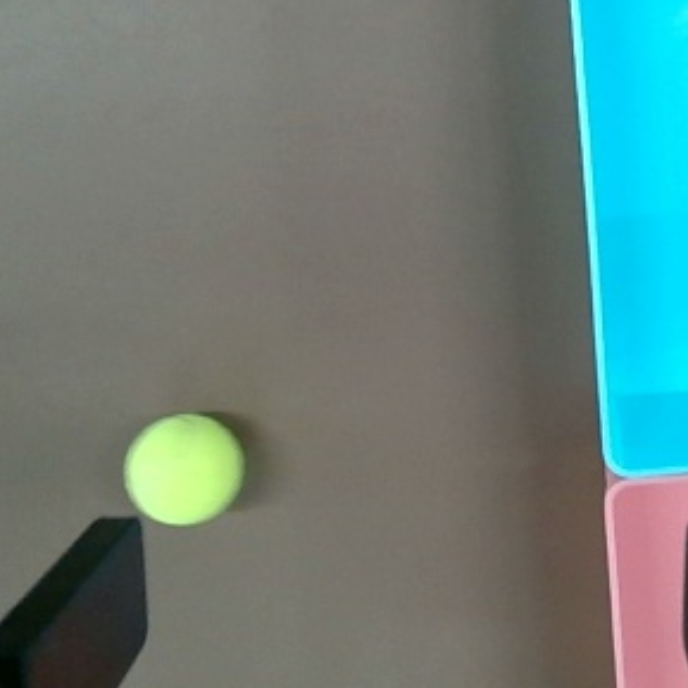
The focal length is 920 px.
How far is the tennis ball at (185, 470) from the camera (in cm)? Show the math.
Actual span: about 7.3 cm
Opposite edges: (124, 470), (246, 470)
Span in the image = 246 - 124 = 122 px
Depth = focal length * actual span / span in the image = 920 * 7.3 / 122 = 55.0 cm
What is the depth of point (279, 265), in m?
0.585
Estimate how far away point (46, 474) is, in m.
0.607
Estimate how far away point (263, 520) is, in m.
0.608
